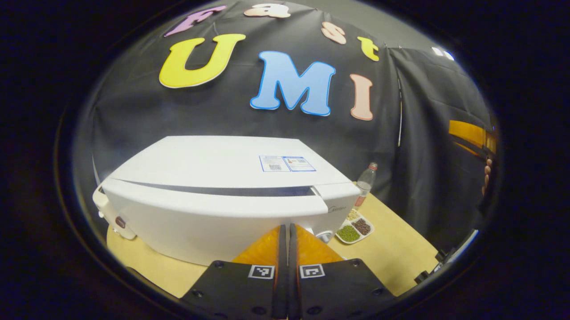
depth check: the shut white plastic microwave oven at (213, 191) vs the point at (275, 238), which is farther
The shut white plastic microwave oven at (213, 191)
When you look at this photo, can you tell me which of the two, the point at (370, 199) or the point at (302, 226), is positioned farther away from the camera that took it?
The point at (370, 199)
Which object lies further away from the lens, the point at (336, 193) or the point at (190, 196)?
The point at (336, 193)
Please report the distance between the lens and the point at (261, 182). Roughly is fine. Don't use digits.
One hundred eighty millimetres
